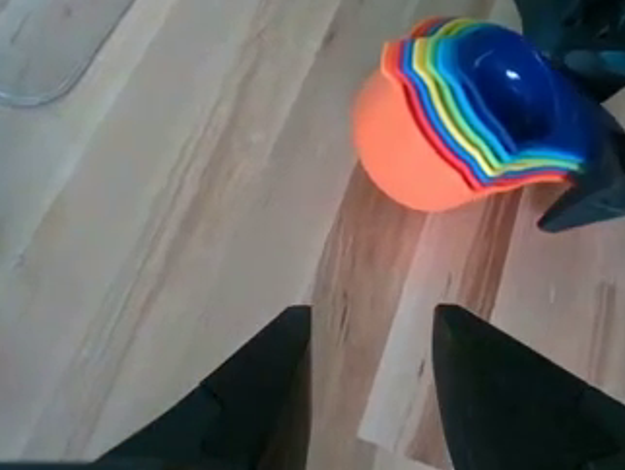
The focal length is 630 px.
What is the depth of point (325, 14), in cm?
37.6
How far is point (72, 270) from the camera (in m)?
0.301
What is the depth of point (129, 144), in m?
0.332
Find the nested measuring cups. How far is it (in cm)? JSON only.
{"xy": [476, 117], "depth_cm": 25.3}
